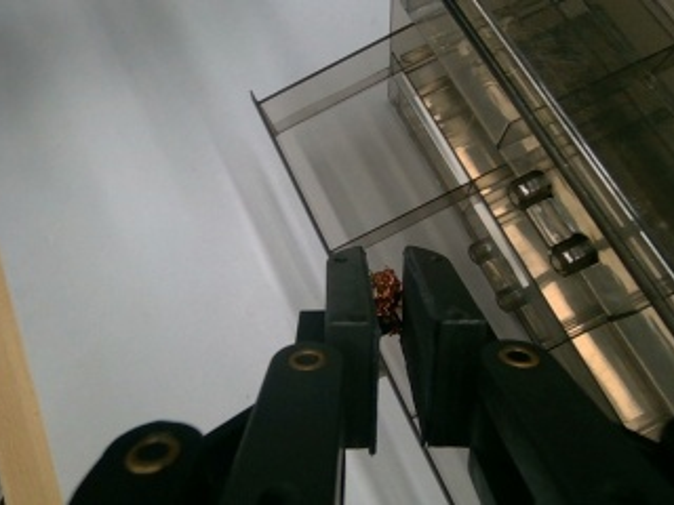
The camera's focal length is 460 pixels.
Camera-to-spot at pixel (323, 213) range? Roughly is fine.
Roughly 25cm.
The spot at pixel (651, 400) nearer to the lens than the spot at pixel (443, 184)? Answer yes or no.
yes
The spot at pixel (215, 240): how much farther than the spot at pixel (502, 97)? Roughly is fine.
Roughly 10cm farther from the camera.
Depth reading at the open drawer at (321, 158)? Roughly is fine.
Its depth is about 26cm.
What distance is the spot at pixel (304, 228) from the camera at? Roughly is fine.
Maybe 25cm.
